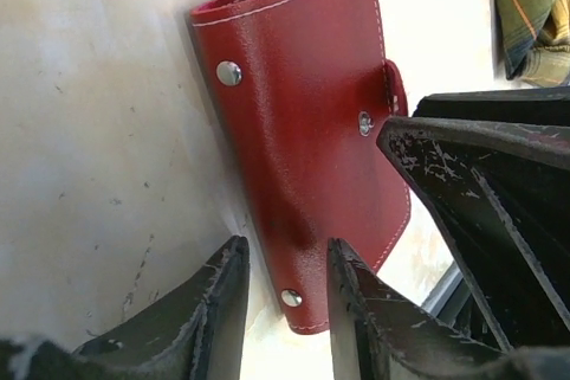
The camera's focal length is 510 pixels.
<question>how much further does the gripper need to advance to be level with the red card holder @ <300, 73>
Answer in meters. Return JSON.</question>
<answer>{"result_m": 0.034}</answer>
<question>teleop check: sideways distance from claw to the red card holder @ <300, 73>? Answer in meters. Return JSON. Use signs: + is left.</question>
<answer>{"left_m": -0.005}</answer>
